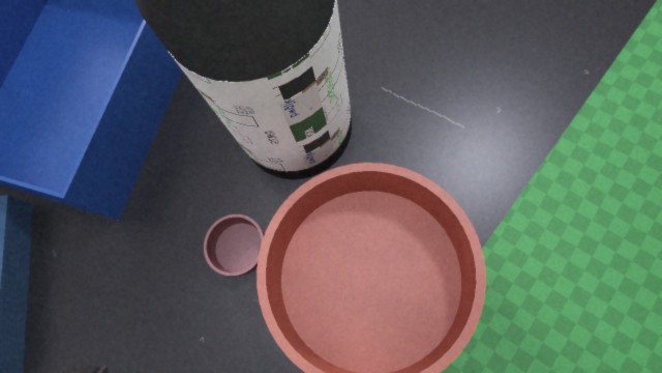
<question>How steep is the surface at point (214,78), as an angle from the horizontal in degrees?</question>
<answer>89°</answer>
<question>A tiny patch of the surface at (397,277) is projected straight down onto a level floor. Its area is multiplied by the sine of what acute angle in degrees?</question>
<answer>90°</answer>
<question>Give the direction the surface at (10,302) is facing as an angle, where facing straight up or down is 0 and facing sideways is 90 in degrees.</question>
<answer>90°</answer>
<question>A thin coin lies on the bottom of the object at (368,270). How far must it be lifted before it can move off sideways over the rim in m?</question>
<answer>0.032 metres</answer>
